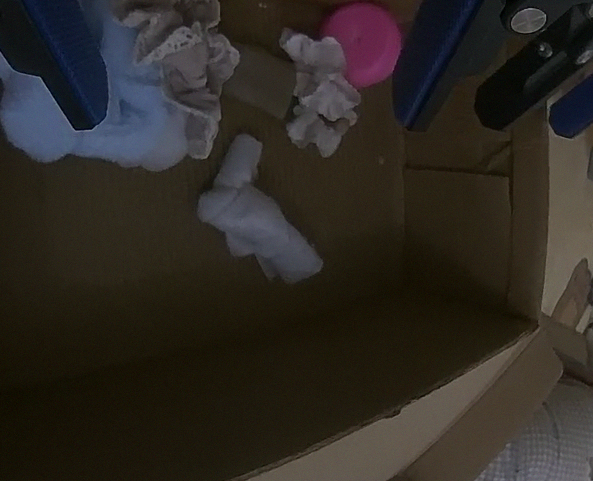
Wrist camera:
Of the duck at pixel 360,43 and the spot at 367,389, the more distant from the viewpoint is the duck at pixel 360,43.
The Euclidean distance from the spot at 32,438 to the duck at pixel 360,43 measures 0.235 meters.
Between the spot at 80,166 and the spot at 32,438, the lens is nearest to the spot at 32,438.
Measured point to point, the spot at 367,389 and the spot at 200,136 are 0.119 meters apart.
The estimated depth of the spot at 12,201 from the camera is 0.183 meters.
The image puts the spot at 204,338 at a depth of 0.249 meters.
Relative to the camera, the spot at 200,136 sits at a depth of 0.175 meters.
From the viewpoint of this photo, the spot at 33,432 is 0.161 meters away.
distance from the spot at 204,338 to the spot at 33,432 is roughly 0.105 meters
